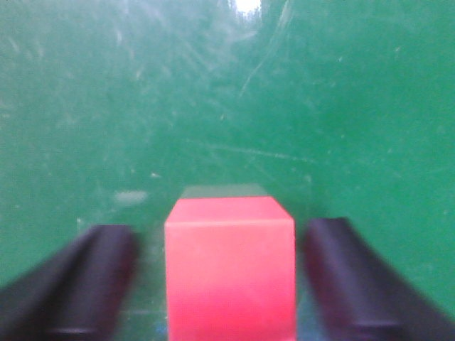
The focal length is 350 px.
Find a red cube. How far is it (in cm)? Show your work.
Pixel: (231, 245)
Opposite edges: (166, 269), (294, 268)
Size in pixels = √((294 − 166)² + (269 − 268)²) = 128 px
Real size ≈ 3.6 cm
Depth = focal length × real size / size in pixels = 350 × 3.6 / 128 = 9.8 cm
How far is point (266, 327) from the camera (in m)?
0.096
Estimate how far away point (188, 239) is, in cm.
9.8
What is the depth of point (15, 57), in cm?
12.6
